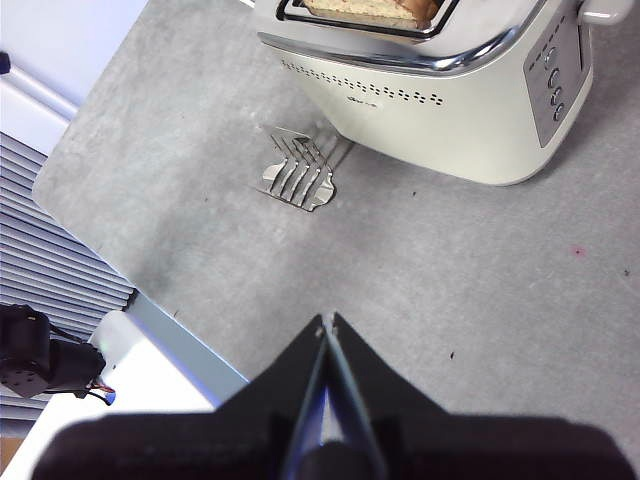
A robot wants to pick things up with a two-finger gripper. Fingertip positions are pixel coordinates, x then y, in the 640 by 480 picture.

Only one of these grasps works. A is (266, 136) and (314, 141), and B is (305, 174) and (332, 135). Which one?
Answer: A

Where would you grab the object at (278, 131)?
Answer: [[282, 150], [295, 129]]

